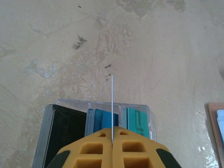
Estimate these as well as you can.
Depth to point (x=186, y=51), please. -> Around 0.239 metres.
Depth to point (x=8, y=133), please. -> Around 0.193 metres.
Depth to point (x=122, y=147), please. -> Around 0.065 metres.
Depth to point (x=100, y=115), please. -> Around 0.143 metres.
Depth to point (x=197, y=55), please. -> Around 0.234 metres.
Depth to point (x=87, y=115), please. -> Around 0.138 metres.
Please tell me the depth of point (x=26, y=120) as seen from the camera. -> Around 0.200 metres.
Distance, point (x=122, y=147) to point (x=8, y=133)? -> Around 0.202 metres.
